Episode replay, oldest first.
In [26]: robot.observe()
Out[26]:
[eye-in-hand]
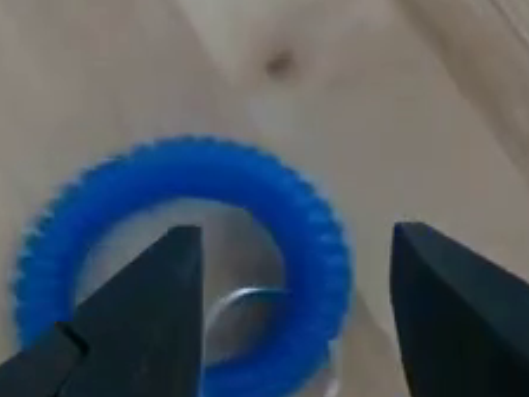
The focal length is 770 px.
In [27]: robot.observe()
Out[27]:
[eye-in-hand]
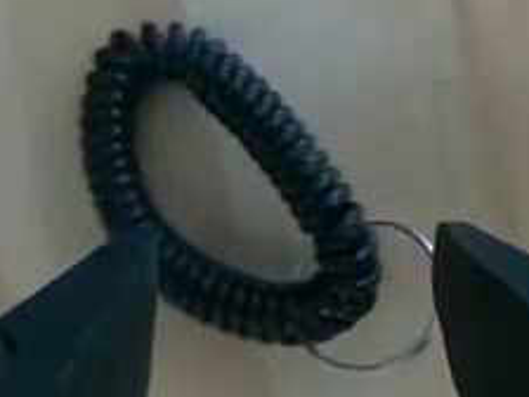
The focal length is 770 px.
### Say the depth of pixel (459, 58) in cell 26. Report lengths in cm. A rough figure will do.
Looks like 13 centimetres.

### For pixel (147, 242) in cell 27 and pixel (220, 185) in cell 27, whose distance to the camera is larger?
It's pixel (220, 185) in cell 27.

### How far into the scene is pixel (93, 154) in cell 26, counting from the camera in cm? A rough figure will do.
Estimated at 14 centimetres.

